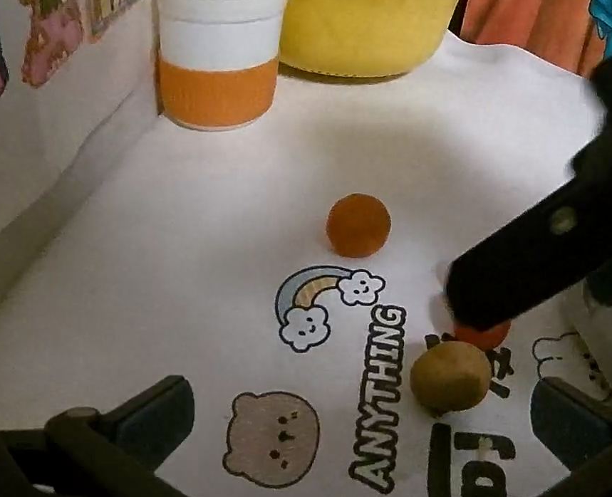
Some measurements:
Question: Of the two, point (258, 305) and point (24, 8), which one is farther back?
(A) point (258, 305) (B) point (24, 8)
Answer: (A)

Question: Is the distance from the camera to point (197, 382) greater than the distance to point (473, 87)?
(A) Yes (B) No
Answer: (B)

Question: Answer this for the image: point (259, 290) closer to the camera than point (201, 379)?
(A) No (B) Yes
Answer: (A)

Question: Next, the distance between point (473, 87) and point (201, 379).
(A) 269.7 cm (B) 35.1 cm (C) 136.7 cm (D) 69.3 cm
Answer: (B)

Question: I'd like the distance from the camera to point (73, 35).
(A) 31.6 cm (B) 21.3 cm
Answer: (B)

